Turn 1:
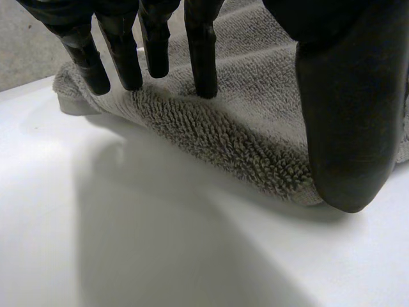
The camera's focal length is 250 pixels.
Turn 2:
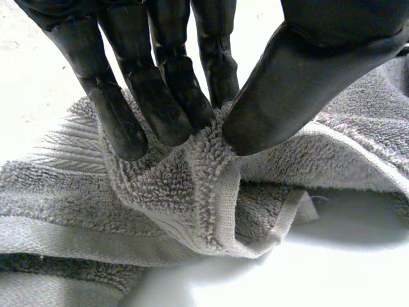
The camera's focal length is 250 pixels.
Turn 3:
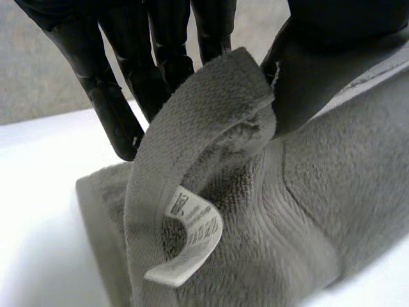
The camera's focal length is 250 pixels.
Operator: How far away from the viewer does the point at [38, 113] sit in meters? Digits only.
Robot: 0.534
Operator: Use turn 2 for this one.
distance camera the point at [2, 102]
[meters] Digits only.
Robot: 0.567
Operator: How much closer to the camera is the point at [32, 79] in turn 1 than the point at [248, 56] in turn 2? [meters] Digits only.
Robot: 0.283
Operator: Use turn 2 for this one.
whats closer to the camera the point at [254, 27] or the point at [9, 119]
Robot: point at [9, 119]
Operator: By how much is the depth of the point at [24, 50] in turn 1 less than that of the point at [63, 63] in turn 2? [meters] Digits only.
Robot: 0.083
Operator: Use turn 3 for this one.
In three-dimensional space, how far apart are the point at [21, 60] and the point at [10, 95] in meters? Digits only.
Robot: 0.073
